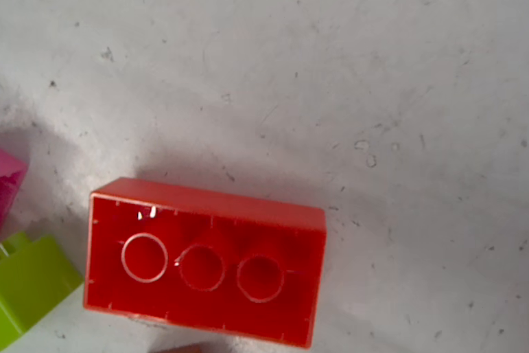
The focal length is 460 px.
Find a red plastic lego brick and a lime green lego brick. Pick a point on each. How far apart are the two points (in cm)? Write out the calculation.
Red plastic lego brick: at (200, 259), depth ≈ 12.7 cm
Lime green lego brick: at (18, 279), depth ≈ 12.8 cm
Difference across the image ≈ 5.1 cm
Depth difference = 12.8 − 12.7 = 0.1 cm
Straight-line distance = √(difference across the image² + depth difference²) = √(5.1² + 0.1²) = 5.1 cm
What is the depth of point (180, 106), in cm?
14.2
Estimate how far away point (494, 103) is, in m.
0.14
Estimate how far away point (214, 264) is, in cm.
12.8
